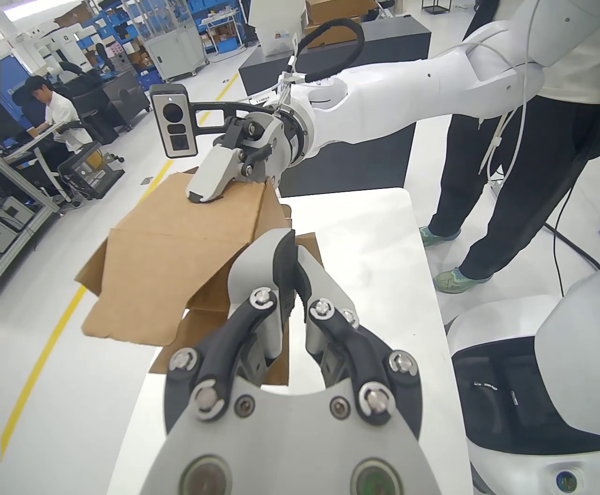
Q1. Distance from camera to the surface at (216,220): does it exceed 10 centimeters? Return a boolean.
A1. true

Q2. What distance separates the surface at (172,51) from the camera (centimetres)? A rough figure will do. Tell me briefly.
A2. Looks like 431 centimeters.

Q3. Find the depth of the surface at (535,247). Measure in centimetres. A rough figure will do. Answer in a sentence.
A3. I'd say 110 centimeters.

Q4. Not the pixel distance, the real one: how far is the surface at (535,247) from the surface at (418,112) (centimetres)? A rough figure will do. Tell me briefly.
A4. Around 139 centimeters.

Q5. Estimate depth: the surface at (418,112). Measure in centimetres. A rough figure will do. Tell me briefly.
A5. Close to 30 centimeters.

